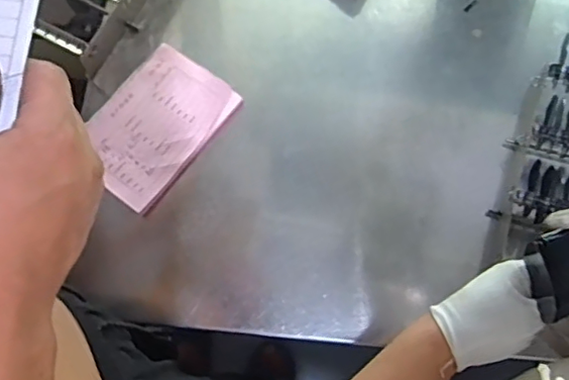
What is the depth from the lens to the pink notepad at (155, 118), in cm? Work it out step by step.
Edge pixels: (207, 69), (105, 187)
True span parallel to the image plane: about 17.9 cm
Apparent span = sqrt((207 - 105)^2 + (187 - 69)^2) = 156 px
Focal length: about 590 px
Distance = focal length * true span / apparent span = 590 * 17.9 / 156 = 67.7 cm
